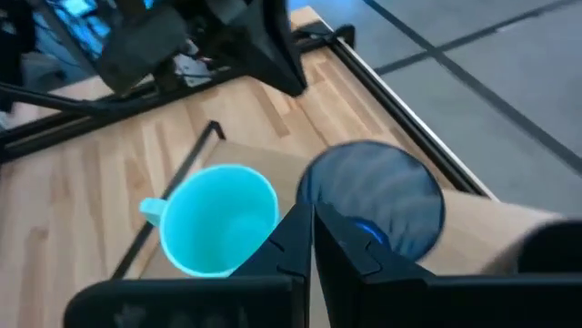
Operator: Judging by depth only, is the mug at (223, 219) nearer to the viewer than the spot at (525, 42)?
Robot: Yes.
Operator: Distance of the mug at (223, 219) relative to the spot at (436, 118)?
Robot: 167.6 cm.
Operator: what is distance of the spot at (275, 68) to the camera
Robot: 21.0 cm.
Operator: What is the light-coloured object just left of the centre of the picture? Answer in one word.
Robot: Mug
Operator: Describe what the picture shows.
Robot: A turquoise mug and a dark round object sit on a wooden surface, with black gripper fingers at the bottom and blurry black equipment at the top.
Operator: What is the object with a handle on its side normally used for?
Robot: It is normally used for drinking hot drinks such as coffee or tea.
